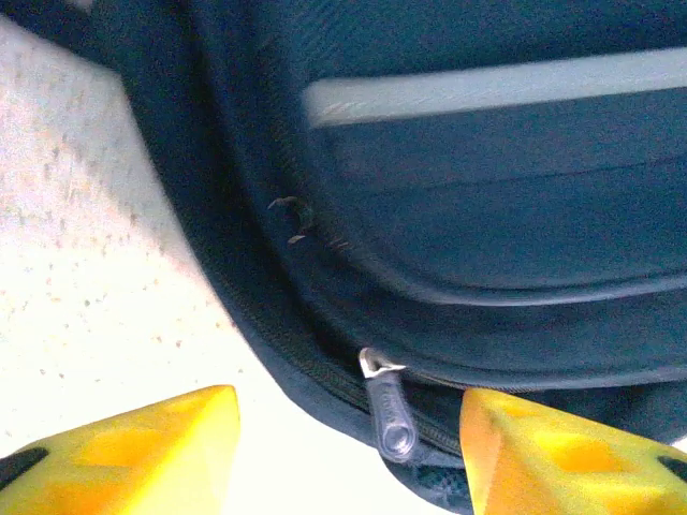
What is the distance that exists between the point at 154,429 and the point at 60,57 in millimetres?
169

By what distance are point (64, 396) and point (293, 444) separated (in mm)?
100

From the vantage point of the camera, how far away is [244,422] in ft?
0.626

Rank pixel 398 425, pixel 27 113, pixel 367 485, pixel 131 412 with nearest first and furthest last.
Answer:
pixel 131 412 < pixel 398 425 < pixel 27 113 < pixel 367 485

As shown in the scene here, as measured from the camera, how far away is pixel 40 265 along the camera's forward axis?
0.546 feet

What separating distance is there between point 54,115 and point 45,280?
67 mm

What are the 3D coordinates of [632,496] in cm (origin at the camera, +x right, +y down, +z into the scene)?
(4.0, 3.3, 5.8)

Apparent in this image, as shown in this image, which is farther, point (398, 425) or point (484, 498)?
point (398, 425)

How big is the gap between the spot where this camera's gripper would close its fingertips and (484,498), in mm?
32

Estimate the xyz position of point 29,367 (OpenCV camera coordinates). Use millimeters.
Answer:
(-126, 44, 166)

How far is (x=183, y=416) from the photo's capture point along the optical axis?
7.5 centimetres

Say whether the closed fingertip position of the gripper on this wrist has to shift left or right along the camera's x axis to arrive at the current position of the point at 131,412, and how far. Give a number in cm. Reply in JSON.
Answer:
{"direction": "left", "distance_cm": 4.1}

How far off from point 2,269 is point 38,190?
34 millimetres

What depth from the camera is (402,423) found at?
0.127 metres

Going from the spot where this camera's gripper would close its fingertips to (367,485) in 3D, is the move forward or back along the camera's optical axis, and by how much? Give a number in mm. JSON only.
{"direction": "forward", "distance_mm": 116}

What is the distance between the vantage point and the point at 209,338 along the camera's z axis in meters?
0.186

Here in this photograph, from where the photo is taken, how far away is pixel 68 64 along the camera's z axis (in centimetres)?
16.9

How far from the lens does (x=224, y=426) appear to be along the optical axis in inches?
3.48

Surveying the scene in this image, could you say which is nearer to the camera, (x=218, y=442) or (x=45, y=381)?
(x=218, y=442)

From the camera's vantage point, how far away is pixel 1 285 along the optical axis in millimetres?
163

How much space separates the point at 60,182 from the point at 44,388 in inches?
3.30

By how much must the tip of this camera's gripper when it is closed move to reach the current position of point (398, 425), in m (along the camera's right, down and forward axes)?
(0.016, 0.017, 0.034)

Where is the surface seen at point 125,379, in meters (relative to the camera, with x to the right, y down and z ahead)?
(-0.093, 0.052, 0.176)

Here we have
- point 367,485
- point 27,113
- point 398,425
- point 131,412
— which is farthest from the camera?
point 367,485

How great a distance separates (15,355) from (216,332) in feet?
0.253

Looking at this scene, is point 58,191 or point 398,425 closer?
point 398,425

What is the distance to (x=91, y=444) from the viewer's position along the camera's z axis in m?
0.068
